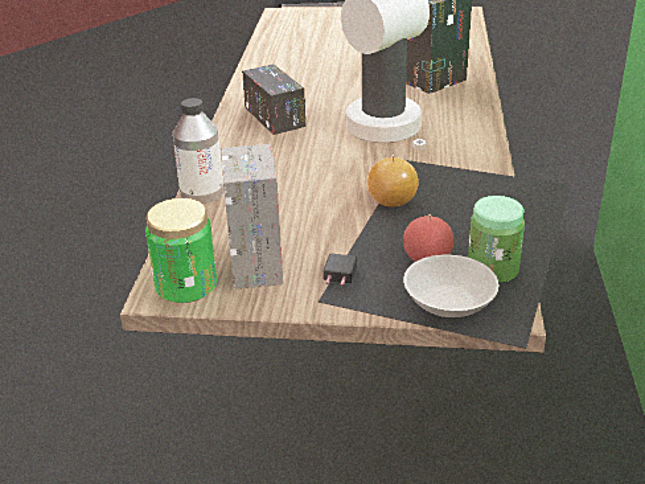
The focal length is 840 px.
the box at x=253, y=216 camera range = 1.02 m
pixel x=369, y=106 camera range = 1.40 m
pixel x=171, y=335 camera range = 2.04 m
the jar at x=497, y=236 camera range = 1.02 m
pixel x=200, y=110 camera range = 1.19 m
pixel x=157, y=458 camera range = 1.72 m
